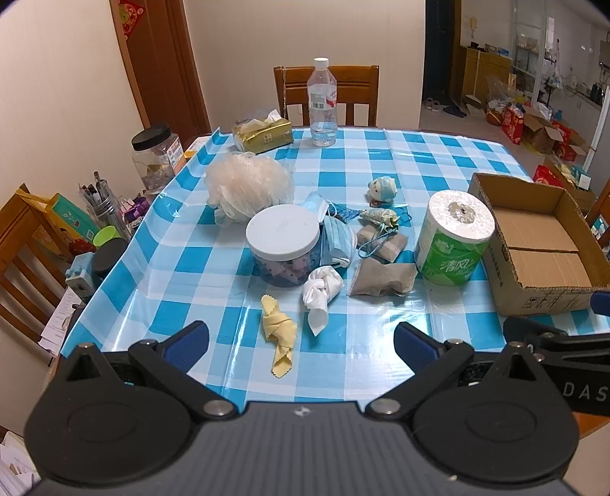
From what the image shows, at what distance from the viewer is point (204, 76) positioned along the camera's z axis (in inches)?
73.70

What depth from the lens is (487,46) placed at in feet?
7.834

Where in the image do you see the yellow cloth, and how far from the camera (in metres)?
(280, 336), 0.331 metres

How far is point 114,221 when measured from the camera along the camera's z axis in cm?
43.1

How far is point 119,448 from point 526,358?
11.5 centimetres

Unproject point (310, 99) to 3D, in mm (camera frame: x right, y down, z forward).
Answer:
(18, -363, 589)

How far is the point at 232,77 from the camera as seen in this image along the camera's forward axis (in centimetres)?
188.1

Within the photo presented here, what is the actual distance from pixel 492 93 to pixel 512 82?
0.455m

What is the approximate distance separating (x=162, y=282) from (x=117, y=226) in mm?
148

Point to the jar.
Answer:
(282, 244)

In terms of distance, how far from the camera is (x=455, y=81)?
297.3cm

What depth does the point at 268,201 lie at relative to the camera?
43.7cm

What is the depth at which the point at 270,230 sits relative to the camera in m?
0.377

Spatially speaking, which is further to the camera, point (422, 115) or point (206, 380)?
point (422, 115)

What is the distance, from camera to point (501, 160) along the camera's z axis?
0.613 meters

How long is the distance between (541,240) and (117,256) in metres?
0.725

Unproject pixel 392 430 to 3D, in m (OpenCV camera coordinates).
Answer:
(0.019, 0.037, 0.051)

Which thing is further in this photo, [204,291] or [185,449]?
[204,291]

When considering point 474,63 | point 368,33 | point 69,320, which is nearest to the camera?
point 69,320
